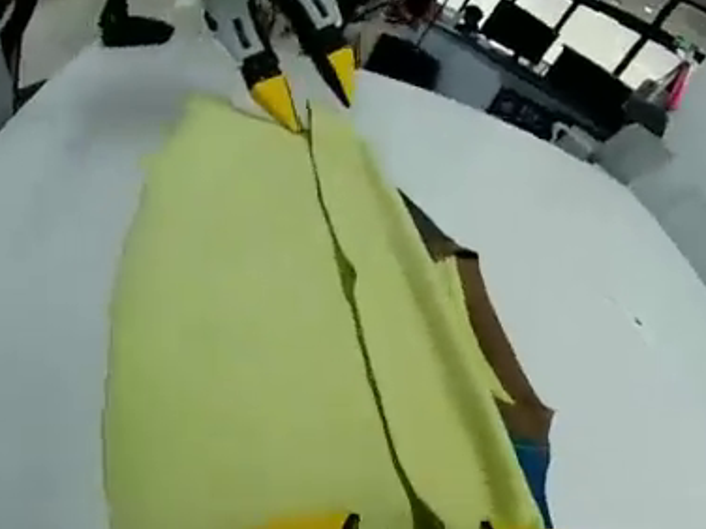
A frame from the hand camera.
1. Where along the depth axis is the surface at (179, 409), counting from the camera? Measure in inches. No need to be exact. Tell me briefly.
Close to 5 in.
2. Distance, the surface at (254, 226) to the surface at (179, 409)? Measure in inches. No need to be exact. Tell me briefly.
Approximately 4 in.
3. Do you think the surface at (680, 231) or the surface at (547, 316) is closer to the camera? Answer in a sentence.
Pretty sure it's the surface at (547, 316).
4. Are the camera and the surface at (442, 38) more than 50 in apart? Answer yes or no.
yes
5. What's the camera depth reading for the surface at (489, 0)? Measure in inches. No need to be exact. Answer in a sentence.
I'd say 157 in.
